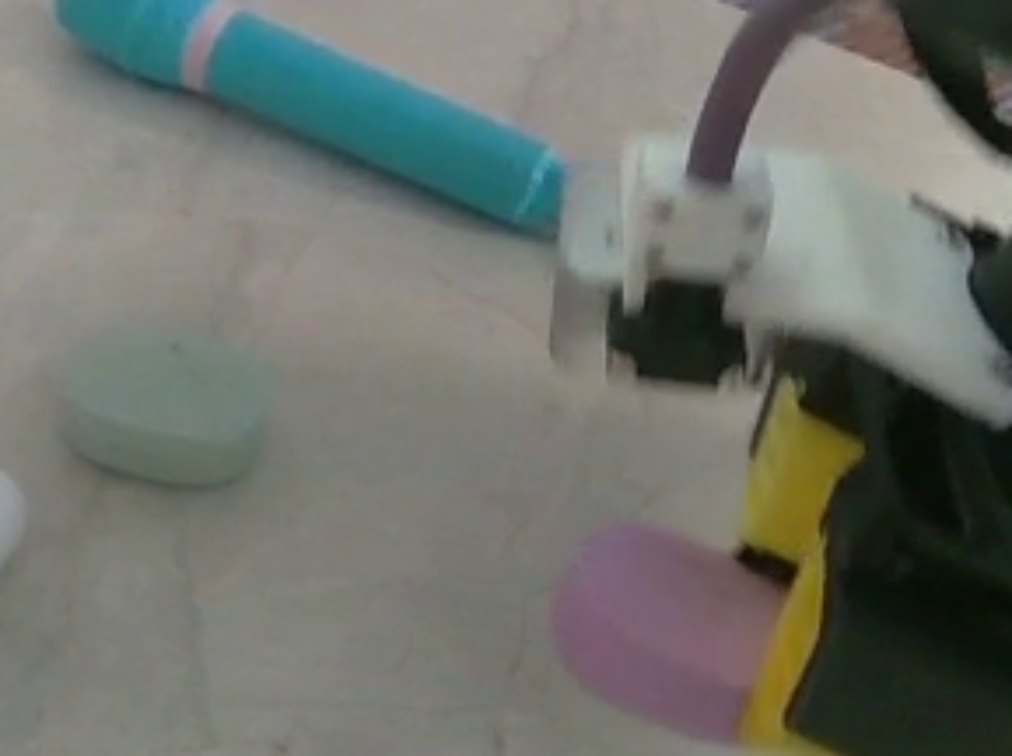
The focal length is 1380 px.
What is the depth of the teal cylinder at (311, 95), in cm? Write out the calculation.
Real span ≈ 3.7 cm
Opposite edges: (295, 136), (332, 45)
Span in pixels = sqrt((332 - 295)^2 + (136 - 45)^2) = 98 px
Distance from the camera = focal length * real span / span in pixels = 1380 * 3.7 / 98 = 52.1 cm
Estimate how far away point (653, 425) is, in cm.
43.8
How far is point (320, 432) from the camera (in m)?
0.414
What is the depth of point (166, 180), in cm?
50.1
